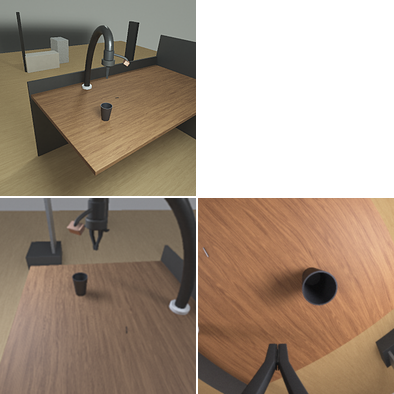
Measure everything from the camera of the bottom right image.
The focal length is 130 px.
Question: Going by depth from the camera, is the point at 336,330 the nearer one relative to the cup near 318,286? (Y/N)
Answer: N

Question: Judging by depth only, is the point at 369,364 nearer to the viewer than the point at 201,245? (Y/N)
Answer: N

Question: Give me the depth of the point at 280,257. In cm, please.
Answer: 35.4 centimeters

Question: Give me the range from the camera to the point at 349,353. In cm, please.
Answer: 149.2 centimeters

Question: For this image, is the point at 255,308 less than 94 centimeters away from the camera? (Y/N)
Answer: Y

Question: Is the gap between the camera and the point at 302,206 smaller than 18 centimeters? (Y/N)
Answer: N

